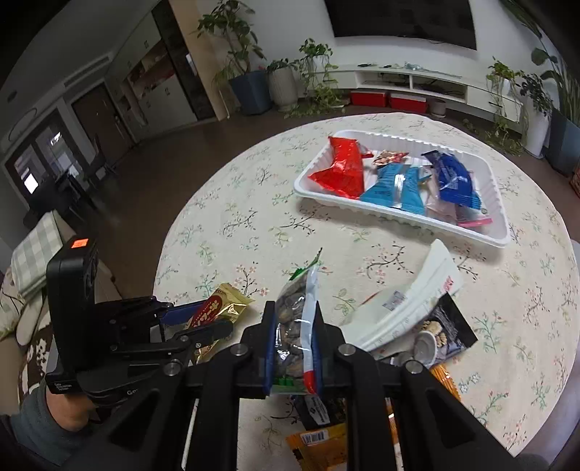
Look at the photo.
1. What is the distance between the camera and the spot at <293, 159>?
~380 millimetres
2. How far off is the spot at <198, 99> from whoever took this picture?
~2381 millimetres
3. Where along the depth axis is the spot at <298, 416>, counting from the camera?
~139 millimetres
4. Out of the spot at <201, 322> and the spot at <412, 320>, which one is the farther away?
the spot at <201, 322>
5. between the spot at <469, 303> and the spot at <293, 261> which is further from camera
the spot at <293, 261>
